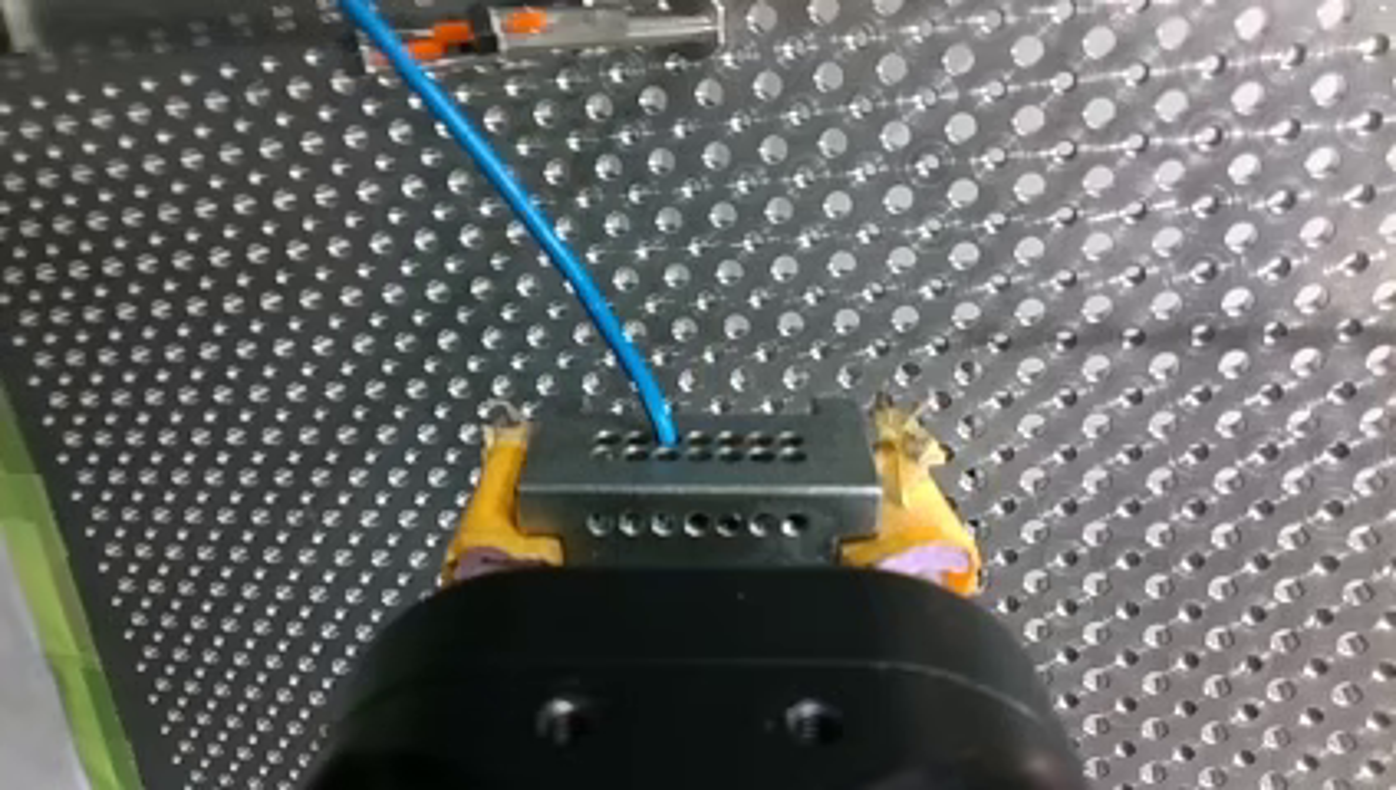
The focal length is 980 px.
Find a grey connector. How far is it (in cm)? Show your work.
Pixel: (693, 472)
Edges: (518, 503), (873, 479)
Size in the image = sqrt((873 - 518)^2 + (503 - 479)^2) = 356 px
Physical size ≈ 4.2 cm
Distance from the camera = focal length * physical size / size in the image = 980 * 4.2 / 356 = 11.6 cm
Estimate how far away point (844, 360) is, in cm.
34.9
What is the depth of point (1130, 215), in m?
0.307
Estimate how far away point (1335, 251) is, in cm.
29.2
